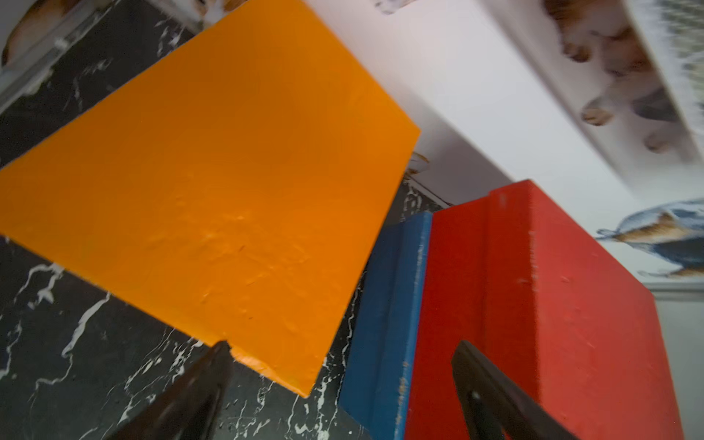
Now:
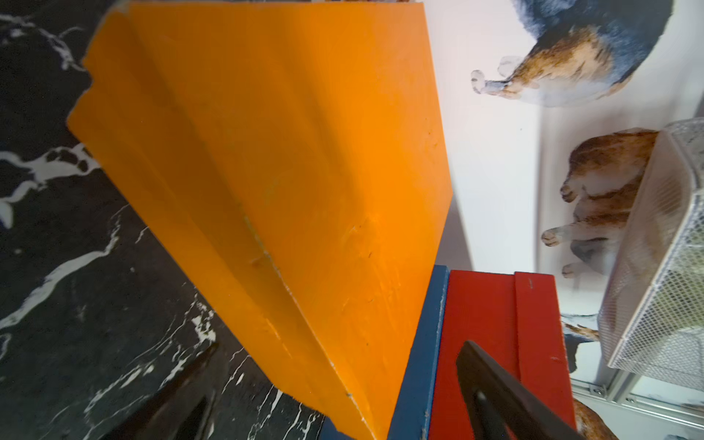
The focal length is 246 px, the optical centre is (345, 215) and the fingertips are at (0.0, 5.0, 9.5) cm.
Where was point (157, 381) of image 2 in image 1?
[167, 366]
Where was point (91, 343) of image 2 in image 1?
[116, 351]
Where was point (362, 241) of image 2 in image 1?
[225, 240]
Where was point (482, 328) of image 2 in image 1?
[457, 267]
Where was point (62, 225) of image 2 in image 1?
[77, 292]
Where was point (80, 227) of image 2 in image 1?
[87, 289]
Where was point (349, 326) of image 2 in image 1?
[218, 310]
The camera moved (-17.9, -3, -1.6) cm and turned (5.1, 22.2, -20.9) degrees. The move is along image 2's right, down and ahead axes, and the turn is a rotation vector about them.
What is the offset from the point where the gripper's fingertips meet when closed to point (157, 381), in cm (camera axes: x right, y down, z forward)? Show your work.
Same point in image 1: (167, 366)
Lens distortion: small
Corrected for the turn = (167, 366) rotated by (-5.1, -22.2, 20.9) degrees = (-175, 354)
Parallax in x = -175 - 157 = -332 px
Pixels from centre = -175 - 345 = -520 px
Depth = (focal length * move right - pixels from centre * move ahead) / parallax = (246 * (-17.9) - (-520) * (-1.6)) / (-332) = (-4403.4 - 832) / (-332) = -5235.4 / (-332) = 15.8 cm
Right of the camera ~ -12.0 cm
Down from the camera ~ 10.0 cm
From the fingertips = (right, down, depth) - fingertips = (-12.0, 10.0, 15.8) - (0.0, 5.0, 9.5) = (-12.0, 5.0, 6.3) cm
Between the fingers? no
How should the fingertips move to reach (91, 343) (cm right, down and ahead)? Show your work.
Same point in image 1: (116, 351)
Lens distortion: small
Corrected for the turn = (116, 351) rotated by (-5.1, -22.2, 20.9) degrees = (-317, 308)
Parallax in x = -317 - 91 = -408 px
Pixels from centre = -317 - 345 = -662 px
Depth = (focal length * move right - pixels from centre * move ahead) / parallax = (246 * (-17.9) - (-662) * (-1.6)) / (-408) = (-4403.4 - 1059.2) / (-408) = -5462.6 / (-408) = 13.4 cm
Right of the camera ~ -13.9 cm
Down from the camera ~ 6.6 cm
From the fingertips = (right, down, depth) - fingertips = (-13.9, 6.6, 13.4) - (0.0, 5.0, 9.5) = (-13.9, 1.6, 3.9) cm
Between the fingers? no
